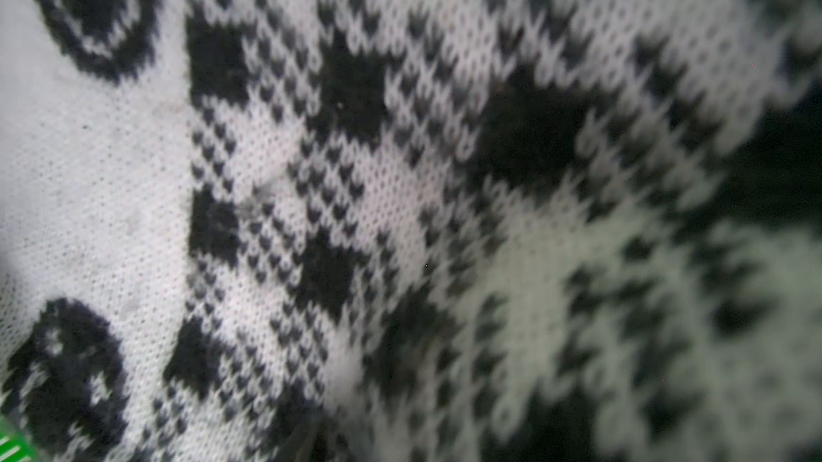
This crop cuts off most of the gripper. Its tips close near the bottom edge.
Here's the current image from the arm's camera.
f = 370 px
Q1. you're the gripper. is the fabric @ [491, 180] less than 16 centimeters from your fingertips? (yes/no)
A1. yes

